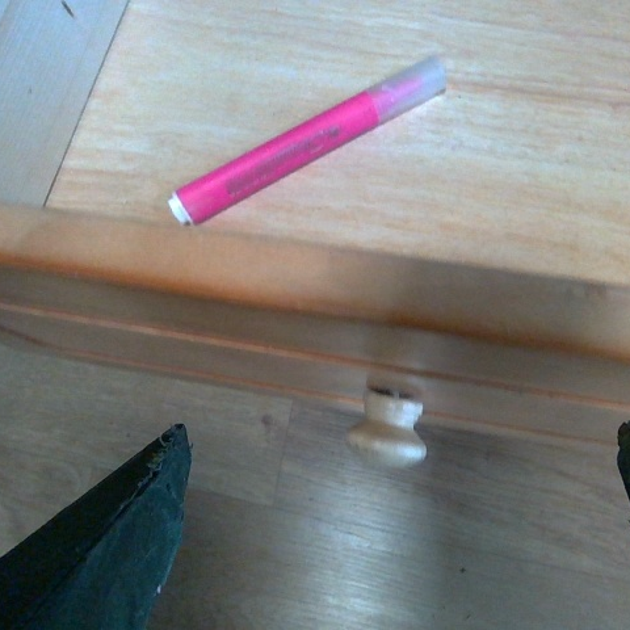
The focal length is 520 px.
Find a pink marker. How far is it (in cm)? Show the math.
Location: (200, 200)
Edge pixels: (173, 214), (444, 71)
Size in the image = √((444 − 173)² + (214 − 71)²) = 306 px
Actual size ≈ 13.2 cm
Depth = focal length × actual size ÷ size in the image = 520 × 13.2 ÷ 306 = 22.4 cm
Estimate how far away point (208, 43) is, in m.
0.250
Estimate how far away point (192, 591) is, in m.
0.463
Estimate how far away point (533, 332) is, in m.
0.092
